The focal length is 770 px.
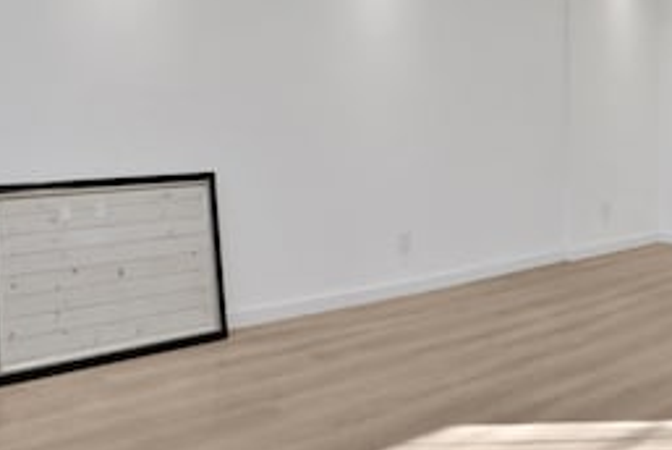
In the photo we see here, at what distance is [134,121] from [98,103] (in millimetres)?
201

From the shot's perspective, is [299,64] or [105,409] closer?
[105,409]

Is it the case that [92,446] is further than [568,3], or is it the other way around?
[568,3]

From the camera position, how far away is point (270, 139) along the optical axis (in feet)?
15.8

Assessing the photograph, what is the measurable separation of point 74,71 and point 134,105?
0.33 metres

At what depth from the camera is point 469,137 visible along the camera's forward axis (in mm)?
5502

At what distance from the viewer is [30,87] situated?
164 inches

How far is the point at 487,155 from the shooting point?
5.61 m

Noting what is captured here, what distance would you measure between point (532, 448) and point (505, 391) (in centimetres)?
59

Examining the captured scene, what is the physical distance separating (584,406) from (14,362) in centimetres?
265

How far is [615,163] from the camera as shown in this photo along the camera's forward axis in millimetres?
6393

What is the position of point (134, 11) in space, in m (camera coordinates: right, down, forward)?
(-1.02, -1.15, 4.36)

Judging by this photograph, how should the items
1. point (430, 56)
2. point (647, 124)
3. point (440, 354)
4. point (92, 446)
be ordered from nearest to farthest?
point (92, 446) < point (440, 354) < point (430, 56) < point (647, 124)

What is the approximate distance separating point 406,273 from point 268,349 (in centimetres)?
130

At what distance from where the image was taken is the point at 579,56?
6030 mm

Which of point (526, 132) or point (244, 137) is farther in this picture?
point (526, 132)

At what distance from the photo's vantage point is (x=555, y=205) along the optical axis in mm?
6051

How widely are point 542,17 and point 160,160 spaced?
120 inches

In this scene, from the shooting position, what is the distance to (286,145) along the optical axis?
16.0 ft

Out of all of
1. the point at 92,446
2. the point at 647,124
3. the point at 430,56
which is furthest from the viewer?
the point at 647,124

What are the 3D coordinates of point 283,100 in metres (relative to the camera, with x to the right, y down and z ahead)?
(-0.28, -0.76, 4.81)

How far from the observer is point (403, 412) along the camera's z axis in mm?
3411

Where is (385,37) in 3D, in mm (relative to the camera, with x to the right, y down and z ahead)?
(335, -1243, 5066)
